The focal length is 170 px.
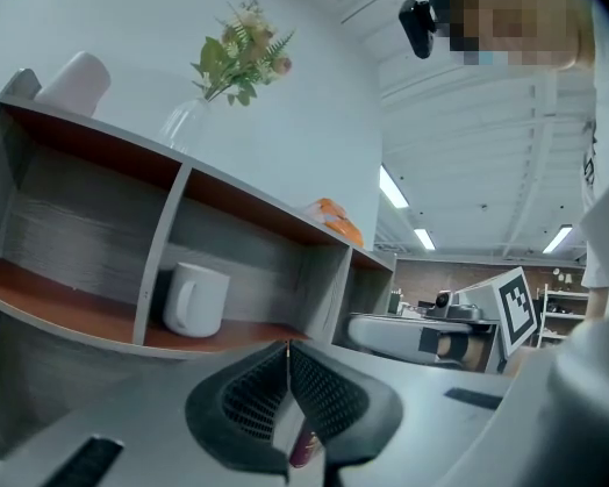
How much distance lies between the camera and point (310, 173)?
0.467 m

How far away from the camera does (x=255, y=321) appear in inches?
13.88

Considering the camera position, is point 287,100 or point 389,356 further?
point 287,100

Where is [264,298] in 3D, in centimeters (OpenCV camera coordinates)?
(-8.8, 12.1, 37.0)

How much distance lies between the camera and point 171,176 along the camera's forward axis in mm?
189

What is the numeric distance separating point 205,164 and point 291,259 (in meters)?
0.288

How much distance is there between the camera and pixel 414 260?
416.8 centimetres

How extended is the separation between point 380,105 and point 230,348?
51.29 inches

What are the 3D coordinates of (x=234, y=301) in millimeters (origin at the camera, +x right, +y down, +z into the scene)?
(-141, 117, 325)

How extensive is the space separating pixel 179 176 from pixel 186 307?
149mm

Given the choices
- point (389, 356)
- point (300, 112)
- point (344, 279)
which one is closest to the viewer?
point (389, 356)

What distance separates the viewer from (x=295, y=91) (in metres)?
0.437

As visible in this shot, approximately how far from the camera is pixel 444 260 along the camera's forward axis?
141.88 inches

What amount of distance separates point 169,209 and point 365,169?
0.694m

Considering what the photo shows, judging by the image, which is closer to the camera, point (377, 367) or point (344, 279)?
point (377, 367)

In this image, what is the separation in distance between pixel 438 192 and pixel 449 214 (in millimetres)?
630

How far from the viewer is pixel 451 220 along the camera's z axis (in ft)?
8.436

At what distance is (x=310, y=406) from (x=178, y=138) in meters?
0.314

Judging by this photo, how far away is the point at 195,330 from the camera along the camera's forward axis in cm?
19.2

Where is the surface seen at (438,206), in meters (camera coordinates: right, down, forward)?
(2.103, -0.593, 2.396)

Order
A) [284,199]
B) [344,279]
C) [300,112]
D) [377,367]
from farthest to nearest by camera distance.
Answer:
[300,112], [284,199], [344,279], [377,367]

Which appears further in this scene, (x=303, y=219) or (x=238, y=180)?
(x=303, y=219)

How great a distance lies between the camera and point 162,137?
0.173 metres
